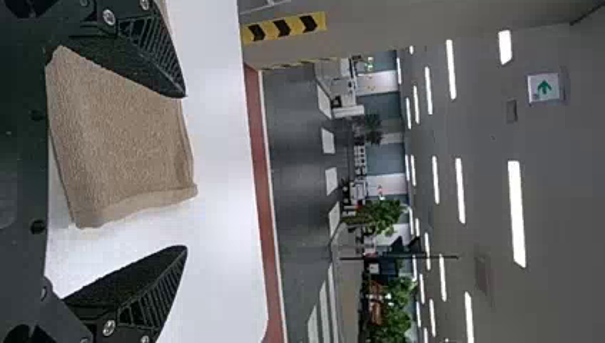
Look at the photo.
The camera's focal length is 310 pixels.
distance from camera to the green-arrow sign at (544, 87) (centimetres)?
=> Around 262.3cm.
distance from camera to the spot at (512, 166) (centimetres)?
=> Around 363.7cm.
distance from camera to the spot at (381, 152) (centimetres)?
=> Around 1157.5cm.
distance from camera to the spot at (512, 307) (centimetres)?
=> Around 408.9cm.
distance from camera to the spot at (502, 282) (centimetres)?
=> Around 434.7cm.
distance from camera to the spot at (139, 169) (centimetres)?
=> Around 31.4cm.
